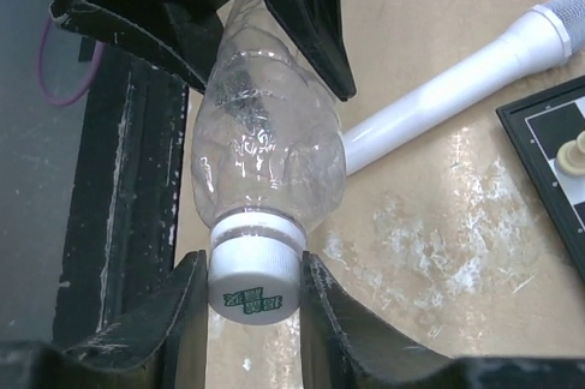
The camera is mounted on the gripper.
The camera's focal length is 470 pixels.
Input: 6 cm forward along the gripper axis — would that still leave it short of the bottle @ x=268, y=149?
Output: no
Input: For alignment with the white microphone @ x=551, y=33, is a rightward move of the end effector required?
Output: yes
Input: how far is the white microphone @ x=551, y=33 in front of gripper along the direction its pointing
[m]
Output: 0.228 m in the pointing direction.
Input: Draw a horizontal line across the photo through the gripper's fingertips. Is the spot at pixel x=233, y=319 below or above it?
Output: The spot at pixel x=233, y=319 appears below the gripper's fingertips in the photo.
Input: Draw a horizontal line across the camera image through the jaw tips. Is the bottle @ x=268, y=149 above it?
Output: Yes.
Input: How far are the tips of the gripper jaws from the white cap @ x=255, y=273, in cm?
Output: The fingertips are 1.6 cm from the white cap @ x=255, y=273.
